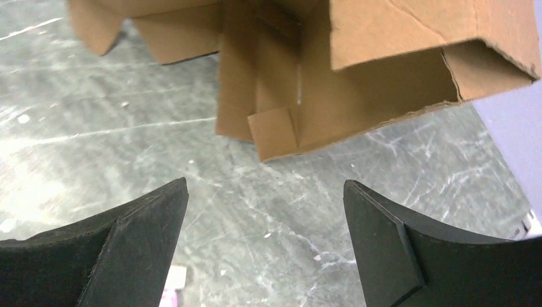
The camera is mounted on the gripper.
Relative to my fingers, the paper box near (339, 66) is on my right.
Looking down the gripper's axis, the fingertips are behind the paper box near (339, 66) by 1.3 inches.
